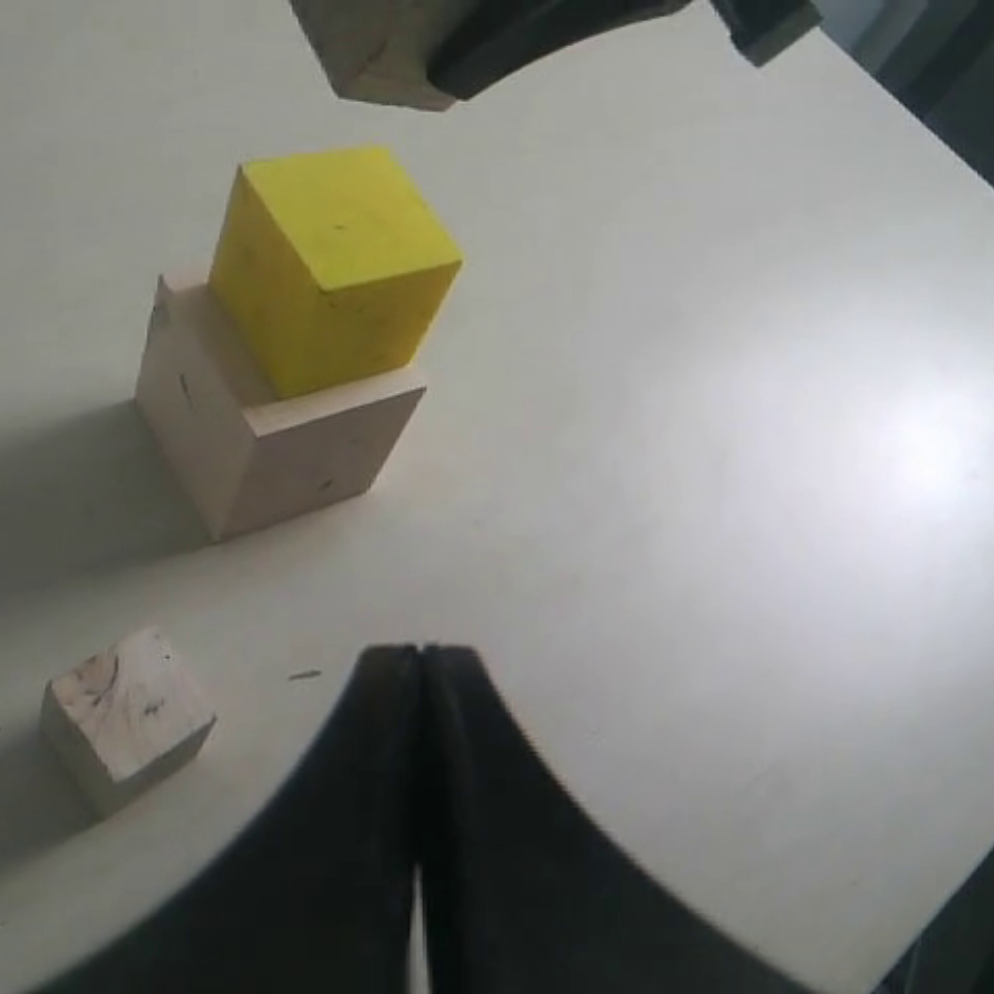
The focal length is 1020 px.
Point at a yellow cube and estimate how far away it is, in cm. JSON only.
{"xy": [336, 264], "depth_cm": 32.7}
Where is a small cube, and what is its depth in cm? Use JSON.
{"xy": [125, 719], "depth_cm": 32.0}
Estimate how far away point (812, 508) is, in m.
0.55
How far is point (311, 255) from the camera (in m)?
0.33
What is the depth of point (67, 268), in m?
0.47
